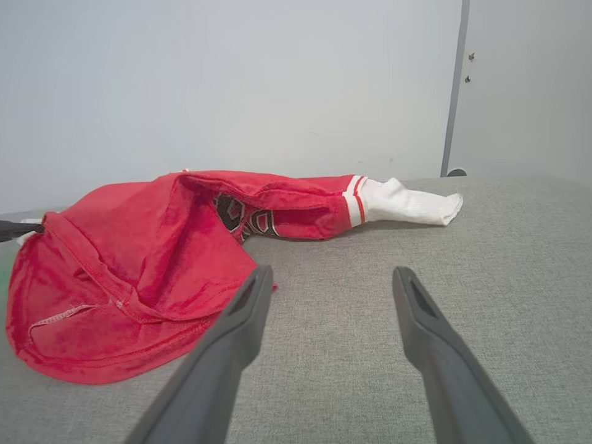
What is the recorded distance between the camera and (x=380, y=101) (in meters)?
0.542

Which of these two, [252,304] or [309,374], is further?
[309,374]

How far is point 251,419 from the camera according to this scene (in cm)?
19.0

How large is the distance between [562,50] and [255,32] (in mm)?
550

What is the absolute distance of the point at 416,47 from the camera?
48.8cm

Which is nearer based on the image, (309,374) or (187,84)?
(309,374)

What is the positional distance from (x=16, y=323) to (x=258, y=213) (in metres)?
0.220

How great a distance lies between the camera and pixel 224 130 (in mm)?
602

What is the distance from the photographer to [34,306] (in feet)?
0.912

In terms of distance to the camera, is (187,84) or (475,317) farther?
(187,84)

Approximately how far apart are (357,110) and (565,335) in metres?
0.466

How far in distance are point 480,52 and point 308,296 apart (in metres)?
0.559

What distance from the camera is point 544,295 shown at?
0.221 m

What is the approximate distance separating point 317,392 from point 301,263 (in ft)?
0.392

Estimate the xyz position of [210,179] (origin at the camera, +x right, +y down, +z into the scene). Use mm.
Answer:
(-69, -34, 258)

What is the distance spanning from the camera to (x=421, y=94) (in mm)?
526

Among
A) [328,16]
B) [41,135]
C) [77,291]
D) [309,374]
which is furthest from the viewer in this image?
[41,135]

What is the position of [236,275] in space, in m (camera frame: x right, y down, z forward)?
(-0.046, 0.042, 0.246)

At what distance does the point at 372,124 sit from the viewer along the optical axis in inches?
22.28

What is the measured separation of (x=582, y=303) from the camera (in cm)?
21.1

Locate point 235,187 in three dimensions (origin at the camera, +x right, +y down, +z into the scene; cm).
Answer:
(-4.9, -2.8, 26.0)

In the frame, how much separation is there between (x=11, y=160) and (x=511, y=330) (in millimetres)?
915

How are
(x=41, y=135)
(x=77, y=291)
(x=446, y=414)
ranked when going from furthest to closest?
(x=41, y=135) > (x=77, y=291) > (x=446, y=414)
